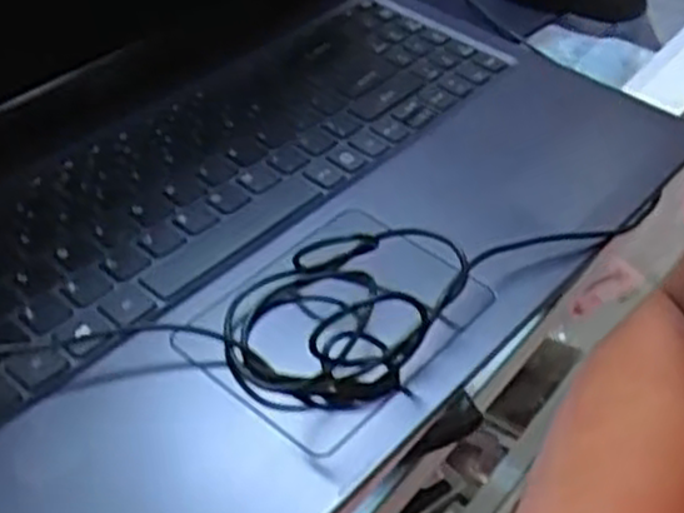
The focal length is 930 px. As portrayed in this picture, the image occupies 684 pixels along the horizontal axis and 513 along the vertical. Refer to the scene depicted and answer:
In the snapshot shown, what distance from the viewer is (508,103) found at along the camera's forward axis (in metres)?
0.47

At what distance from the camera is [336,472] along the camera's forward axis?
1.022 ft

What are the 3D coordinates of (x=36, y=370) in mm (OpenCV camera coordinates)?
(-107, 40, 328)

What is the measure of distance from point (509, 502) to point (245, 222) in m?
0.51

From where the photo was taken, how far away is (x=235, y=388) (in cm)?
33.3

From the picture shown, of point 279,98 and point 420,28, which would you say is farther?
point 420,28

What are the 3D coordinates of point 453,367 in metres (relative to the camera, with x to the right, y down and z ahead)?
(0.041, 0.041, 0.342)

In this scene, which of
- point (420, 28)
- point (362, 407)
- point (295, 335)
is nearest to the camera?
point (362, 407)

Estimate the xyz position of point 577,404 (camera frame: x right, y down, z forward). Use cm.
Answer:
(9.3, 5.9, 36.7)

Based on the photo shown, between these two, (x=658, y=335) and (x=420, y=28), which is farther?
(x=420, y=28)

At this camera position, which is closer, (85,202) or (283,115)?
(85,202)

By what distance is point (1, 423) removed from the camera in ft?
1.03

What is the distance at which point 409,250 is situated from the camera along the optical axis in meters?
0.36

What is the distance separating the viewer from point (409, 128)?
44.5 centimetres

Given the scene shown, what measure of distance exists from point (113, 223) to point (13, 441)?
106mm

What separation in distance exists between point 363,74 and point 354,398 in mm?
195

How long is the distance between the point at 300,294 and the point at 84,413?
9.2 cm

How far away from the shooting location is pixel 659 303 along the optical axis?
15.36 inches

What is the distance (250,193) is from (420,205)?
7.4 cm

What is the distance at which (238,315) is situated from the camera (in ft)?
1.16

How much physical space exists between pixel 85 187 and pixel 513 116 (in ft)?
0.68

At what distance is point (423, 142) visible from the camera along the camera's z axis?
43.7cm

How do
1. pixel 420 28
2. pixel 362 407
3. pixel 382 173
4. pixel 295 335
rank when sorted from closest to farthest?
pixel 362 407
pixel 295 335
pixel 382 173
pixel 420 28
